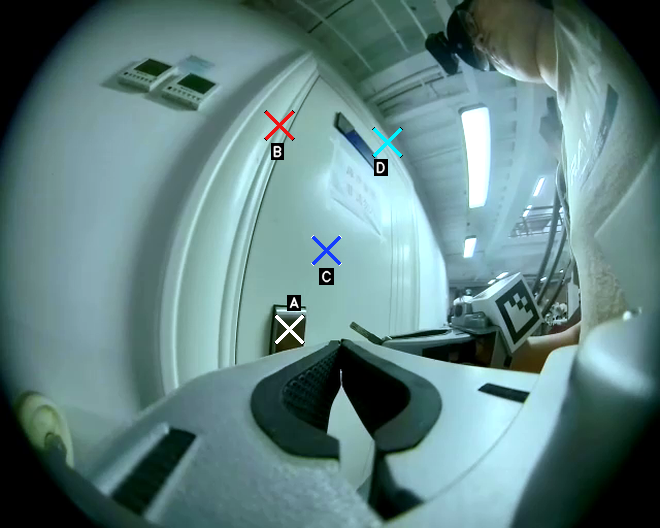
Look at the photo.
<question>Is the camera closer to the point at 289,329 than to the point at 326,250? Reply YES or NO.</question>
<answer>YES.</answer>
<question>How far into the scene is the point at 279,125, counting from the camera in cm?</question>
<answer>Estimated at 27.5cm.</answer>
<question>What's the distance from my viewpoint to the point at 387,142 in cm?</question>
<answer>Its depth is about 77.6cm.</answer>
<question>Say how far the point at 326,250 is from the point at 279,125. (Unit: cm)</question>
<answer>The distance is about 31.7cm.</answer>
